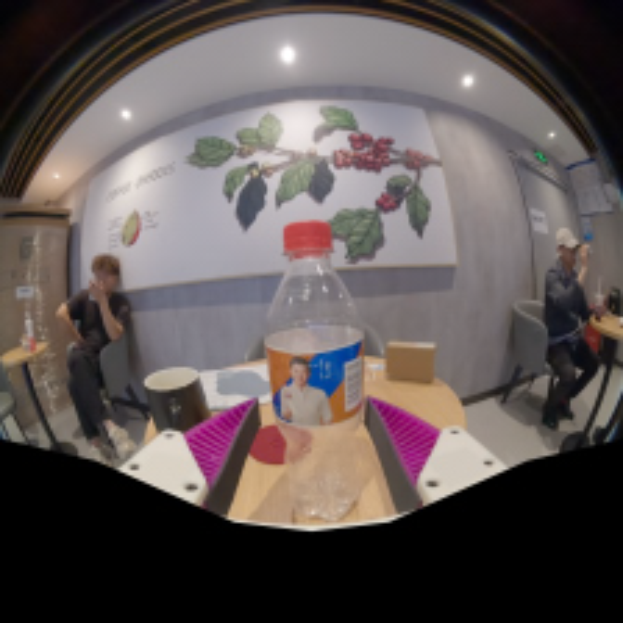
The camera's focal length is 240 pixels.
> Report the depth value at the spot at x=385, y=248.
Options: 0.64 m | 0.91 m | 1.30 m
1.30 m
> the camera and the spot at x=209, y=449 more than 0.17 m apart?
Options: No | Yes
No
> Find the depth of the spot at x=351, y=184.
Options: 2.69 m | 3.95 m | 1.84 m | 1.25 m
1.25 m
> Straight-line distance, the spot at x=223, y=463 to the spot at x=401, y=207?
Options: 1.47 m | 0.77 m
1.47 m
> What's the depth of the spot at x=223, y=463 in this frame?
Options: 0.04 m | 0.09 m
0.09 m
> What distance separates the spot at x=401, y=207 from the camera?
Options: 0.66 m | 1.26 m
1.26 m
